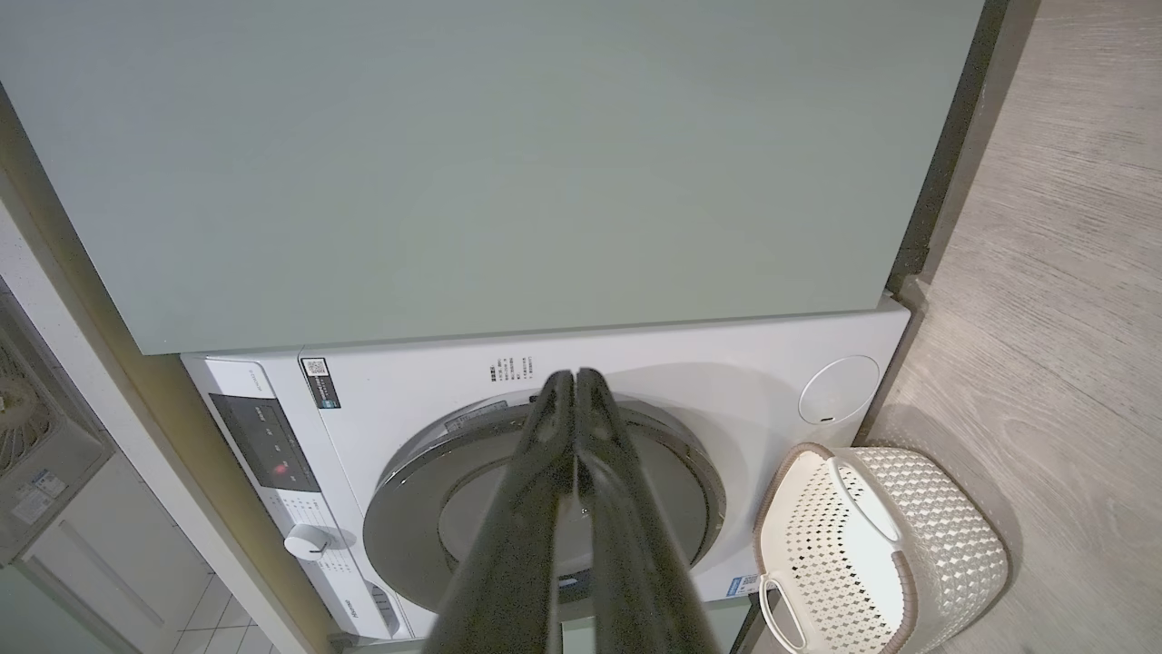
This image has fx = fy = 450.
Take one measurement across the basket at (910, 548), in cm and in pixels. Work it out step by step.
Actual size ≈ 31.4 cm
Edges: (754, 548), (1007, 548)
Size in the image = 1007 - 754 = 253 px
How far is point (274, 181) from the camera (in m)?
0.352
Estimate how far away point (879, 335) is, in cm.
53.3
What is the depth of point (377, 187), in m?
0.367
